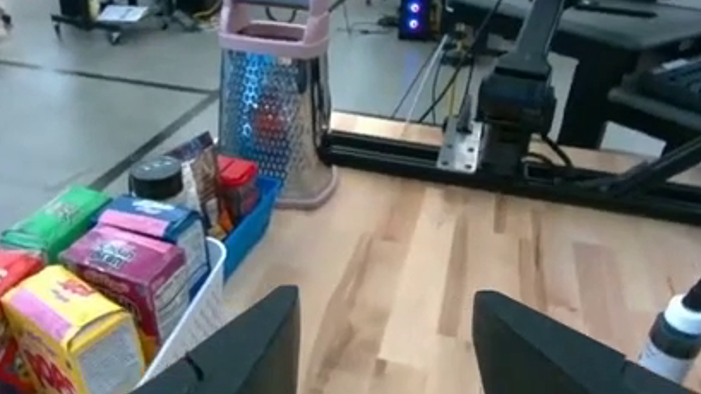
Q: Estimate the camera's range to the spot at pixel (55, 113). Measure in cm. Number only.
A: 282.6
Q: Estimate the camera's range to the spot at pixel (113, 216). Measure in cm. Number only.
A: 39.0
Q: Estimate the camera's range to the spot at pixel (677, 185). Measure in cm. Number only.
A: 72.1
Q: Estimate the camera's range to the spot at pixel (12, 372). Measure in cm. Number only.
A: 33.6
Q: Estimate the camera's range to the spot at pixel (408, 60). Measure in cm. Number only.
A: 384.0
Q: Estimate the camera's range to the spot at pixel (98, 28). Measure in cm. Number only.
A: 403.6
